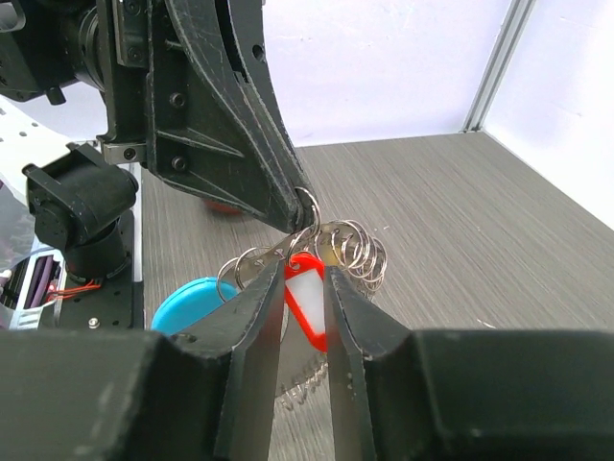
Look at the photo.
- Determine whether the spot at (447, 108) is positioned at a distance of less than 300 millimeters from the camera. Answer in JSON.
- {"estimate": false}
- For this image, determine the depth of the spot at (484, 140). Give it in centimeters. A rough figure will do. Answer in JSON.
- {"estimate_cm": 78}
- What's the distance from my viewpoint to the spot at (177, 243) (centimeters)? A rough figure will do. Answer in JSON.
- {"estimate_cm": 49}
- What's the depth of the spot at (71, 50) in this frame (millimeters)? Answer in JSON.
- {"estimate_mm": 222}
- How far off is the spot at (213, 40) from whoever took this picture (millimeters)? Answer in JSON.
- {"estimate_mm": 153}
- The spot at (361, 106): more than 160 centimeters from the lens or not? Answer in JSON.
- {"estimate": false}
